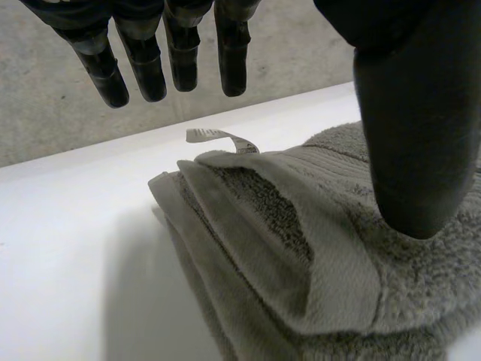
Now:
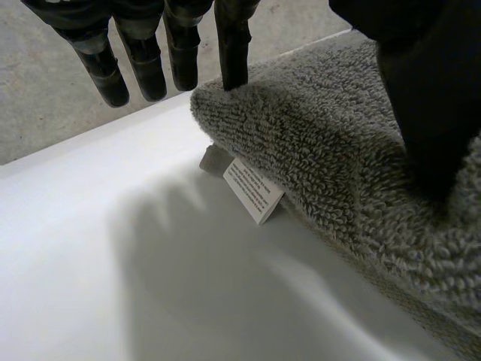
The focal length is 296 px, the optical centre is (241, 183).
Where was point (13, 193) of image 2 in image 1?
[70, 186]
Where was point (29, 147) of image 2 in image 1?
[86, 140]
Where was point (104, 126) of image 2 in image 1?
[155, 132]
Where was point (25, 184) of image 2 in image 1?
[80, 178]
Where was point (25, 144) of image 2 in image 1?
[83, 137]
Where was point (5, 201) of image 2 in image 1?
[62, 192]
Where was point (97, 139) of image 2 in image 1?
[147, 145]
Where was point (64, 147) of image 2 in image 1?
[117, 147]
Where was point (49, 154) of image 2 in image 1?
[103, 151]
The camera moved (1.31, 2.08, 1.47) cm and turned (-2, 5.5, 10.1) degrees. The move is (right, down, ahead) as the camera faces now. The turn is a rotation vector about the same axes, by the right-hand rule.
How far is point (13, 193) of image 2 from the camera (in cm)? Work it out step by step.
In image 1: (70, 186)
Lens distortion: small
With the camera's turn undone = (70, 186) rotated by (2, -5.5, -10.1) degrees = (33, 210)
Shift in x = 33 - 13 = 20 px
Pixels from centre = 33 - 241 = -208 px
Depth = (focal length × move right - pixels from centre × move ahead) / shift = (296 × 1.31 - (-208) × 1.47) / 20 = (387.76 - (-305.76)) / 20 = 693.52 / 20 = 34.7 cm
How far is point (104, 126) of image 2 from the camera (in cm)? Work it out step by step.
In image 1: (155, 132)
Lens distortion: small
With the camera's turn undone = (155, 132) rotated by (2, -5.5, -10.1) degrees = (114, 138)
Shift in y = 138 - 126 = 12 px
Pixels from centre = 138 - 183 = -45 px
Depth = (focal length × move down - pixels from centre × move ahead) / shift = (296 × 2.08 - (-45) × 1.47) / 12 = (615.68 - (-66.15)) / 12 = 681.83 / 12 = 56.8 cm
